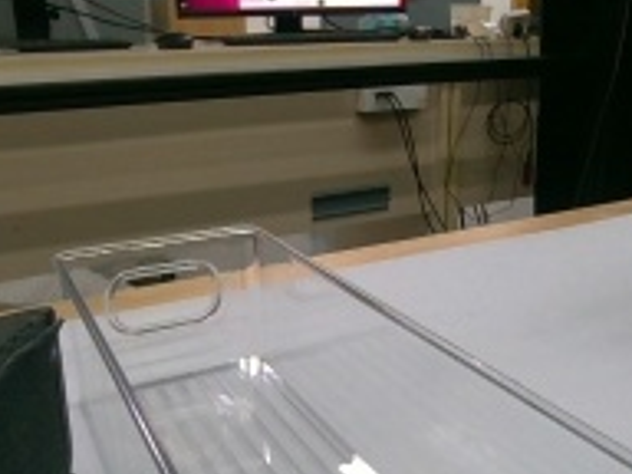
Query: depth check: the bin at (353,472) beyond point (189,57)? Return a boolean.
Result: false
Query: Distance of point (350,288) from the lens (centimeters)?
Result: about 27 centimeters
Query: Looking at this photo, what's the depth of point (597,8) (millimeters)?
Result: about 1596 millimeters
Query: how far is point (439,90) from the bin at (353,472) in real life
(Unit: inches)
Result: about 64 inches
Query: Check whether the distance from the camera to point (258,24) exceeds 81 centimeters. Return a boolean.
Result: true
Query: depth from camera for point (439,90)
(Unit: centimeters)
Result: about 180 centimeters
